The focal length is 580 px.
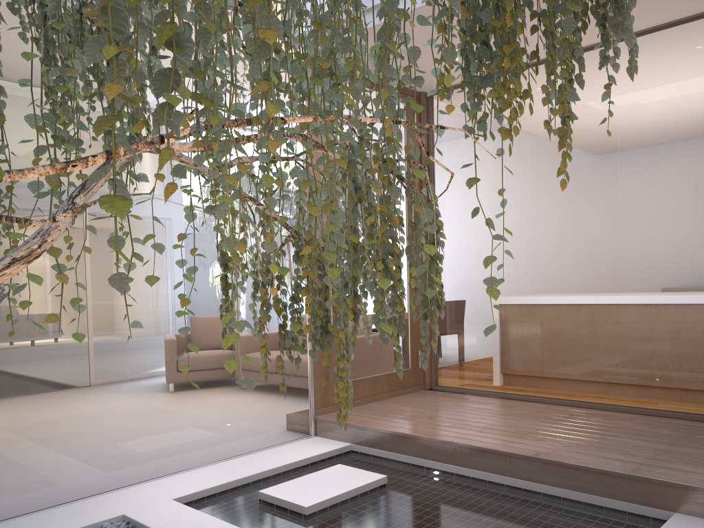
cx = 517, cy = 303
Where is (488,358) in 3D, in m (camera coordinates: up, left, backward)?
(-0.43, 0.20, -4.52)

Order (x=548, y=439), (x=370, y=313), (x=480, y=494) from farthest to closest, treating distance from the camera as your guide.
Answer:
(x=370, y=313) → (x=548, y=439) → (x=480, y=494)

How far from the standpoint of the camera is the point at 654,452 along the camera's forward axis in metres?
2.93

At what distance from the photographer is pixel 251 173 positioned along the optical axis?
64.3 inches

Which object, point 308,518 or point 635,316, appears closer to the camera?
point 308,518

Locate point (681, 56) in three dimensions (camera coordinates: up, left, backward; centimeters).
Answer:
(151, -100, -355)

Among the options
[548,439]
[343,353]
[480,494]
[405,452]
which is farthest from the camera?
[405,452]

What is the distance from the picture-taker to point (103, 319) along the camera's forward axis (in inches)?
116

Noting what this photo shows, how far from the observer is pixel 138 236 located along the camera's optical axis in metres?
3.07

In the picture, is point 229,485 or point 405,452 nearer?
point 229,485

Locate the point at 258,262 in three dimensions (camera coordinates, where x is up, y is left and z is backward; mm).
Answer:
(108, 692, -1558)

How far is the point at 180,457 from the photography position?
10.7ft

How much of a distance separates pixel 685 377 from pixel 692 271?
66 centimetres

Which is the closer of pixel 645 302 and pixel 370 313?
pixel 645 302

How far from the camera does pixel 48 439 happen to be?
277 centimetres

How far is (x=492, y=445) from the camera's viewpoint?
313 cm

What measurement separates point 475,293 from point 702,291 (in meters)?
1.79

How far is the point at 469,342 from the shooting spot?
15.2 ft

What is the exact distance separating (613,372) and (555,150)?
162 cm

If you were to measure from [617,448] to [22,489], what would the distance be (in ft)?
9.35

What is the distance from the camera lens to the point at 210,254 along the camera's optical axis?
11.1ft

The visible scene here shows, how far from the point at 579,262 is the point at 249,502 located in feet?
8.03

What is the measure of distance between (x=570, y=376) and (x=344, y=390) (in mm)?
2688
